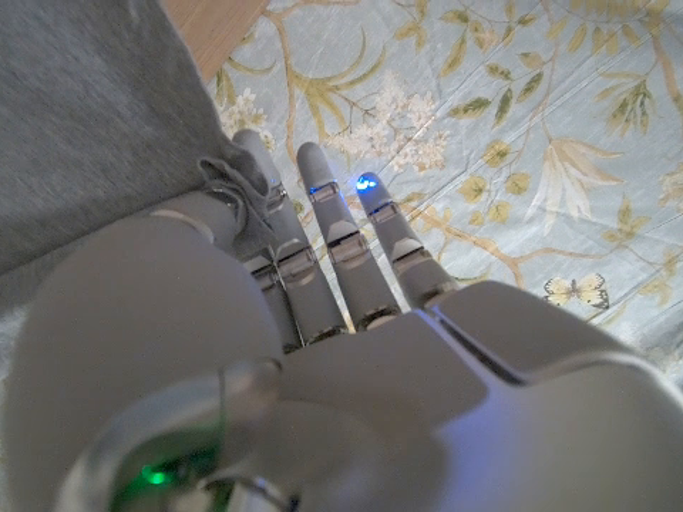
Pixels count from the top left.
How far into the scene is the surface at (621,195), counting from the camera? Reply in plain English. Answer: The surface at (621,195) sits about 454 millimetres away.
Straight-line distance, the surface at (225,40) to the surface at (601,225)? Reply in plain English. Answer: Best guess: 525 millimetres.
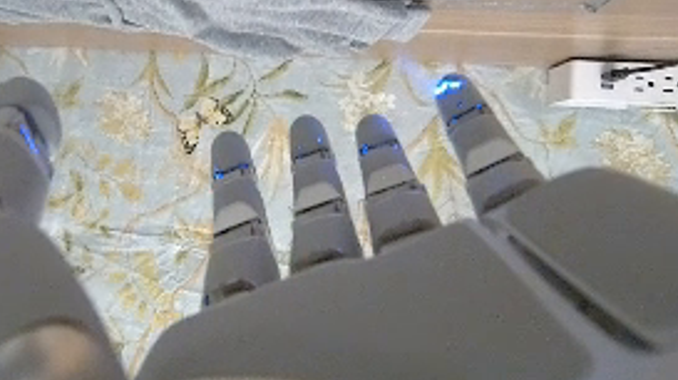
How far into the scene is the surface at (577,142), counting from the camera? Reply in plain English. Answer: The surface at (577,142) sits about 762 millimetres away.
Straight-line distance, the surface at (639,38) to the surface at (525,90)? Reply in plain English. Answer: Best guess: 178 millimetres.
